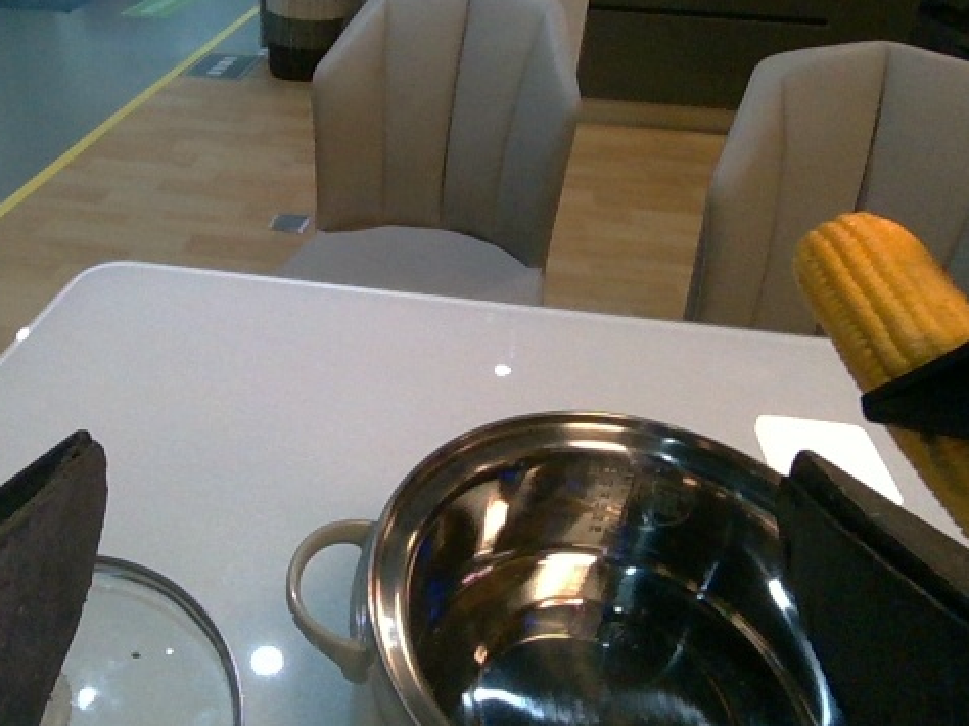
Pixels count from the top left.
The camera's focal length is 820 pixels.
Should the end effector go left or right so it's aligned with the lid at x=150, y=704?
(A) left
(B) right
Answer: (A) left
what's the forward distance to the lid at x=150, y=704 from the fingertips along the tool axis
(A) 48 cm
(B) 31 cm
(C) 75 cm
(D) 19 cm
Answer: (D) 19 cm
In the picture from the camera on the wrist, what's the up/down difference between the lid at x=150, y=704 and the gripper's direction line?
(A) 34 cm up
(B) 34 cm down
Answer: (B) 34 cm down
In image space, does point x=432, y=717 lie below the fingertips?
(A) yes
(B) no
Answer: (A) yes
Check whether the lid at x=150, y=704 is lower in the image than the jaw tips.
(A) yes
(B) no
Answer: (A) yes
